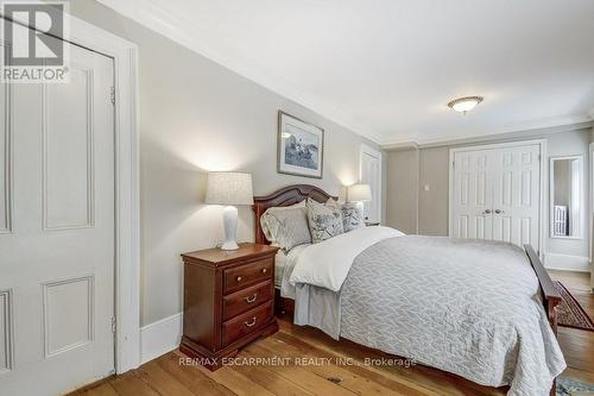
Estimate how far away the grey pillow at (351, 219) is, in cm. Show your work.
Edge pixels: (346, 202), (346, 232)
True size ≈ 33.2 cm
Size in pixels = 232 - 202 = 30 px
Focal length ≈ 270 px
Distance from the camera = focal length * true size / size in pixels = 270 * 33.2 / 30 = 298.8 cm
